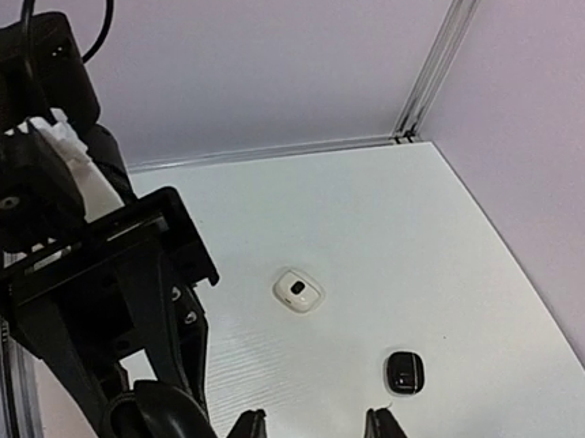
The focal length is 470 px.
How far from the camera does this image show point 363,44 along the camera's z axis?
0.70 m

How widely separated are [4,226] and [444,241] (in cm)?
64.6

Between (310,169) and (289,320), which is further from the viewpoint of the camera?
(310,169)

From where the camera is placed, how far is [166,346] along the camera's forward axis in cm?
15.7

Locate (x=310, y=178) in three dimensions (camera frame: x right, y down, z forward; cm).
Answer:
(2.8, -6.2, 71.2)

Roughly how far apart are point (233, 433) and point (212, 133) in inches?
26.99

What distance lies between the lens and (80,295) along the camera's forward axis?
0.18 meters

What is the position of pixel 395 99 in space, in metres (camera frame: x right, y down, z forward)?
(0.191, -0.221, 0.831)

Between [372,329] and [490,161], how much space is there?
35.8 centimetres

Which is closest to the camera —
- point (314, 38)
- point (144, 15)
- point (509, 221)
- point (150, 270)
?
point (150, 270)

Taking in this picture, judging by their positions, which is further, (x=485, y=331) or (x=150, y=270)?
(x=485, y=331)

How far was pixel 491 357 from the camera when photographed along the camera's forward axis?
56.9 centimetres

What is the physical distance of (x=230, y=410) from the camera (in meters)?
0.47

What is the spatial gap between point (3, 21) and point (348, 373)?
59.0 cm

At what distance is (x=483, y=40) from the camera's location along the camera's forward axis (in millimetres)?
671

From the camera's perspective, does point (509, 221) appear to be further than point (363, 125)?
No

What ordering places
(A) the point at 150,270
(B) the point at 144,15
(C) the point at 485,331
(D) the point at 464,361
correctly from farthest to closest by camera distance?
(C) the point at 485,331 → (D) the point at 464,361 → (B) the point at 144,15 → (A) the point at 150,270

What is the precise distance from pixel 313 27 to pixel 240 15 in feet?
0.39

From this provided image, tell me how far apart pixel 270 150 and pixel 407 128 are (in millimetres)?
287

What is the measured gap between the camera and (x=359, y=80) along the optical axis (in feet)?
2.49

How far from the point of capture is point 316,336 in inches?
21.46

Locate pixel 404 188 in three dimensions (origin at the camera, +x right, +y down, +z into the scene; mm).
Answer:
(184, -49, 747)

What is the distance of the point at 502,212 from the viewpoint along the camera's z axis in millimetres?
713
